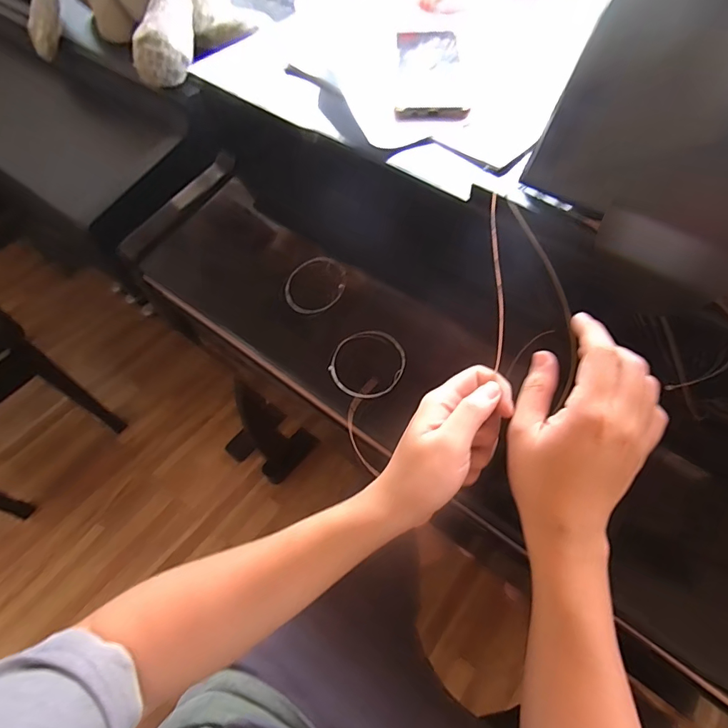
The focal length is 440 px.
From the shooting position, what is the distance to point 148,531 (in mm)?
1128

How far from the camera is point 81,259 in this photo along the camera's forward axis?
60.98 inches

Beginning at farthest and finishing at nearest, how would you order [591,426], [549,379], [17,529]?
[17,529] → [549,379] → [591,426]

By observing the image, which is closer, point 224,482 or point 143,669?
point 143,669

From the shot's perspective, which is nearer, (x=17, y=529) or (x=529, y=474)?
(x=529, y=474)

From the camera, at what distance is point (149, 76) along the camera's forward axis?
0.629m

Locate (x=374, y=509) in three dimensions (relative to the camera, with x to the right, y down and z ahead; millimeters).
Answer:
(8, 97, 279)

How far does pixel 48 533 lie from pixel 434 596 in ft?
3.571

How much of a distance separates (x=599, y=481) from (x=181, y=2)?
2.404 ft

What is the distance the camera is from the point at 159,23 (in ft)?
1.937

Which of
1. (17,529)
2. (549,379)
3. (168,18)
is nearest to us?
(549,379)

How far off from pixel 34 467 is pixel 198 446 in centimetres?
43.8

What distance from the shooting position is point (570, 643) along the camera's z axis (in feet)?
0.782

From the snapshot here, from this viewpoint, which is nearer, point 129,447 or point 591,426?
point 591,426

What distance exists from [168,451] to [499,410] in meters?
1.195

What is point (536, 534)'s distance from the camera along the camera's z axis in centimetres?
25.8

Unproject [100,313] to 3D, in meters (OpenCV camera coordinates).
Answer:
(-0.871, -0.155, 1.548)

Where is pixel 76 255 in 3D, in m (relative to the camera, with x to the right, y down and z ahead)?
(-0.936, -0.345, 1.550)

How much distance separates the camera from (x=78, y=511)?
116.7cm

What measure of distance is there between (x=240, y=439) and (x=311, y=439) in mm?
194

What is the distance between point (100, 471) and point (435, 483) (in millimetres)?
1253

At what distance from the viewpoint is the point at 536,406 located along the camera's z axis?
0.275 metres

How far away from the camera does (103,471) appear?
1.233m
